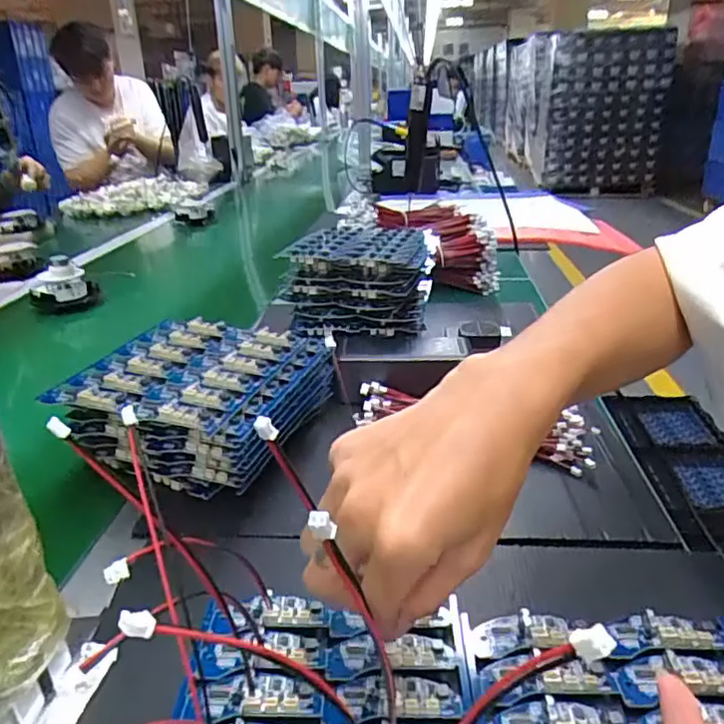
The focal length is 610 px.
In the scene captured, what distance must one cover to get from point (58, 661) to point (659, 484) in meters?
1.395

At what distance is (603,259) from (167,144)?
1781 millimetres

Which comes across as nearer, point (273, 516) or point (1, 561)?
point (1, 561)

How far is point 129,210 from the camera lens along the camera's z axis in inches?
58.95

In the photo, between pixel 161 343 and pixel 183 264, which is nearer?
pixel 161 343

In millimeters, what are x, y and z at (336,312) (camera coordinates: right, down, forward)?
(-26, -50, 623)

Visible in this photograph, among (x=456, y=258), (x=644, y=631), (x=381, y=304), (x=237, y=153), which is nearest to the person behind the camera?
(x=644, y=631)

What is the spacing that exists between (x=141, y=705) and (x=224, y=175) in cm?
184.3

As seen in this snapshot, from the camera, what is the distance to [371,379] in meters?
0.563

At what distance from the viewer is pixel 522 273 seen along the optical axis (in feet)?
3.158

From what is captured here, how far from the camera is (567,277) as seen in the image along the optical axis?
115.7cm

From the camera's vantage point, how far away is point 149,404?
40.4 centimetres

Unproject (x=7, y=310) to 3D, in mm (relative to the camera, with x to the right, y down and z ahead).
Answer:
(-510, -74, 878)

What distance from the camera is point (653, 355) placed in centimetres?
35.0

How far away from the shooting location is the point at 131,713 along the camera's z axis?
305mm

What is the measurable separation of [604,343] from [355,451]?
14.3 cm

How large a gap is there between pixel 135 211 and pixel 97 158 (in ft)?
3.120

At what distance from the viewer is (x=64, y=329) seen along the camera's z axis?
89.1cm

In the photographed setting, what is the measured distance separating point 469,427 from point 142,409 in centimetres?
23.1

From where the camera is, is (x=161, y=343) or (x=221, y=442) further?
(x=161, y=343)

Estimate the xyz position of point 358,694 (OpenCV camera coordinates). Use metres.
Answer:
(-0.002, 0.158, 0.290)

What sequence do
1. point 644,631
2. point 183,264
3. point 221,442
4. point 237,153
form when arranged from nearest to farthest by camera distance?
1. point 644,631
2. point 221,442
3. point 183,264
4. point 237,153

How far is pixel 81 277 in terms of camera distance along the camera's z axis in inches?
34.59
